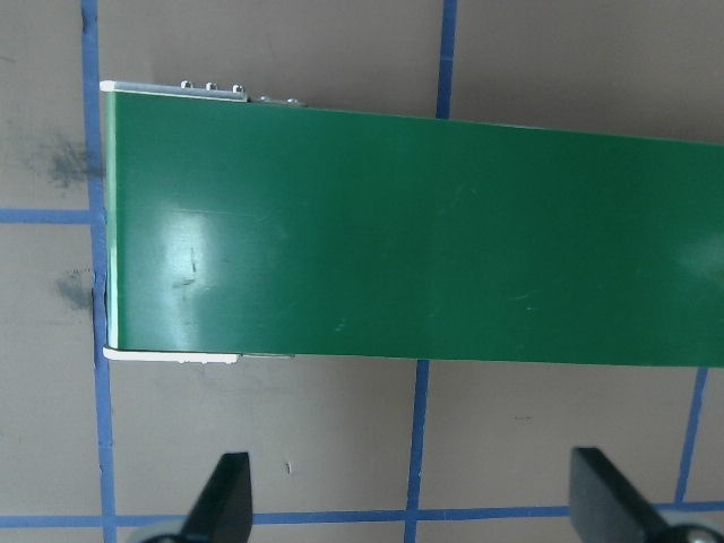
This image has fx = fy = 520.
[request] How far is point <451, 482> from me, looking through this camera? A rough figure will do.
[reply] It's roughly 43 cm from the lens.
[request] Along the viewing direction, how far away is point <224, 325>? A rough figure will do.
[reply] 32 cm from the camera.
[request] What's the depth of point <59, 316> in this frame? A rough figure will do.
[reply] 38 cm or so.
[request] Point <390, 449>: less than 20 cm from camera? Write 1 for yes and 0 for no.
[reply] 0
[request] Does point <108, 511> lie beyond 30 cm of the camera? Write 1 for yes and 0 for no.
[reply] 1
